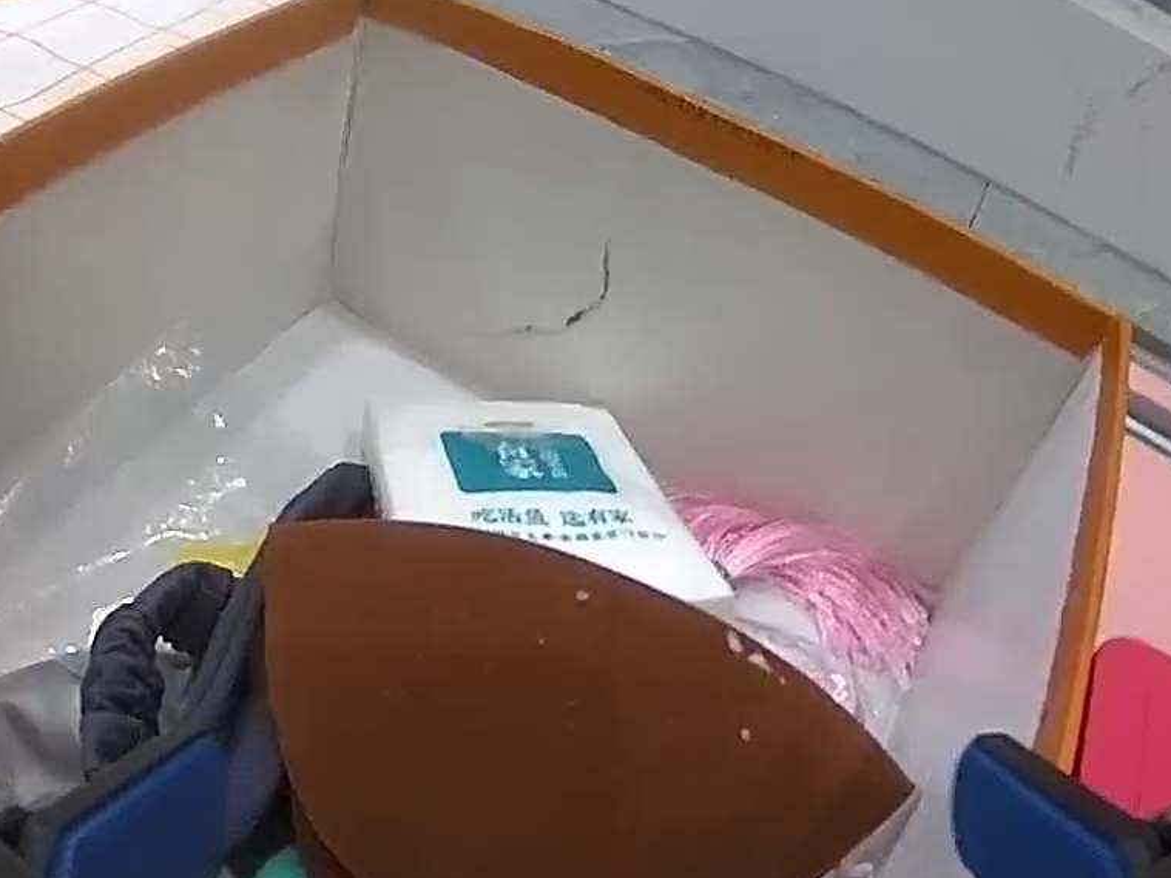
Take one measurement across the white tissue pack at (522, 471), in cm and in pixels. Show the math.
True size ≈ 7.8 cm
Edge pixels: (364, 427), (679, 515)
Apparent size = √((679 − 364)² + (515 − 427)²) = 327 px
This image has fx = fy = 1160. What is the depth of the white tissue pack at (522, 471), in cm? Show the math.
Depth = focal length × true size / apparent size = 1160 × 7.8 / 327 = 27.7 cm
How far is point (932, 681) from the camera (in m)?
0.262
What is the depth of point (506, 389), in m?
0.332
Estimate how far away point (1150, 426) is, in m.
0.415
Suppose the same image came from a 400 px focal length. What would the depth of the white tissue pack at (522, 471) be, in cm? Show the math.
Depth = focal length × true size / apparent size = 400 × 7.8 / 327 = 9.5 cm
